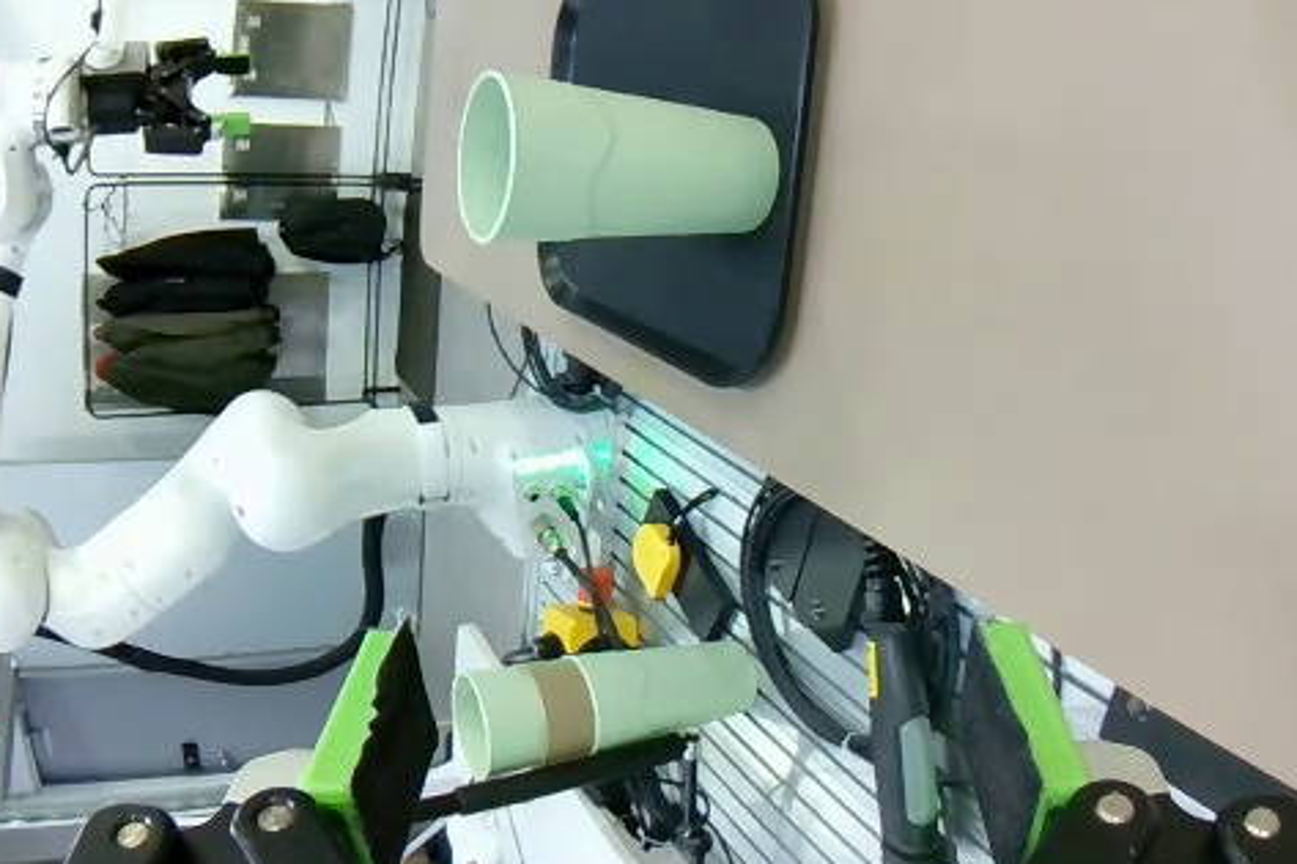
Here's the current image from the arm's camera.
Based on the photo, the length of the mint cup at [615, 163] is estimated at 174 millimetres.
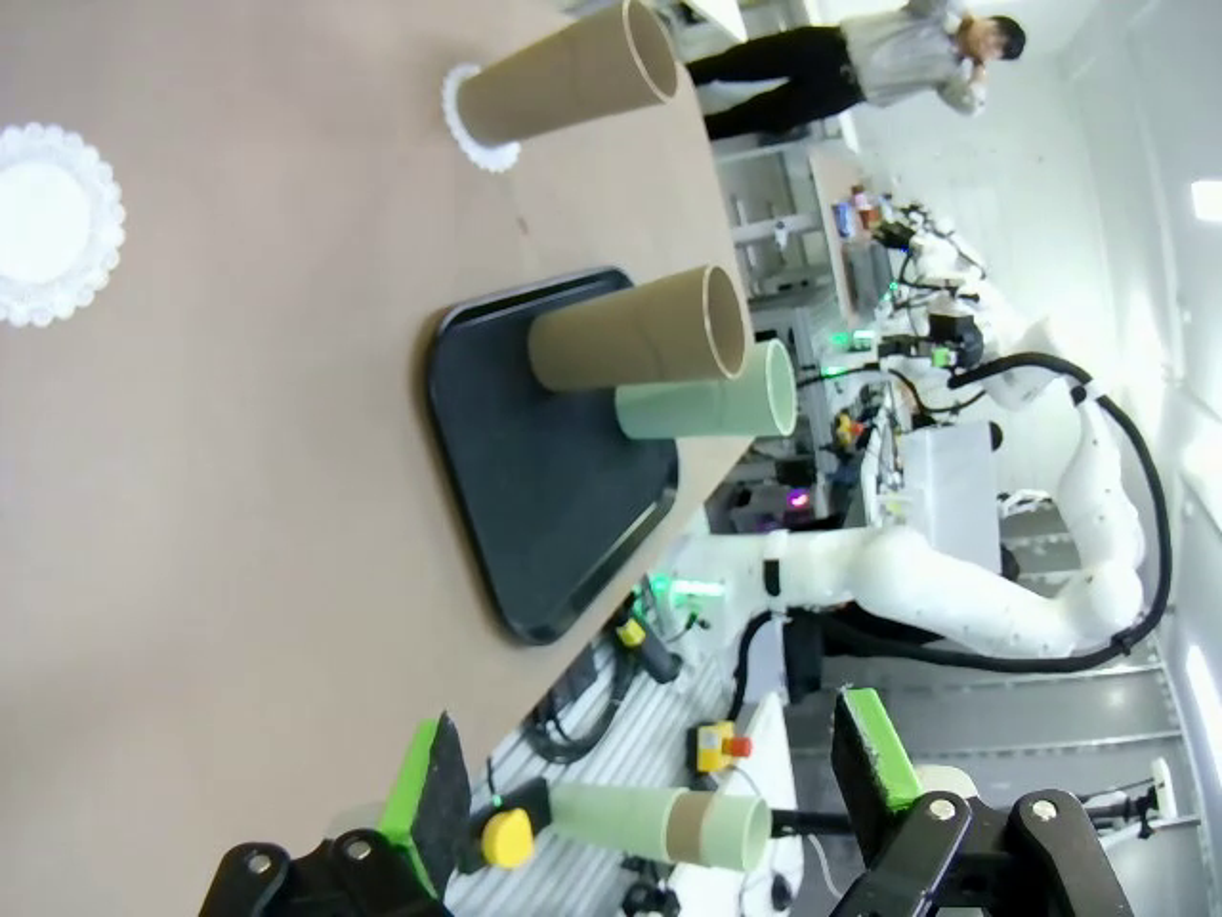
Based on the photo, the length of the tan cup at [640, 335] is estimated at 172 millimetres.
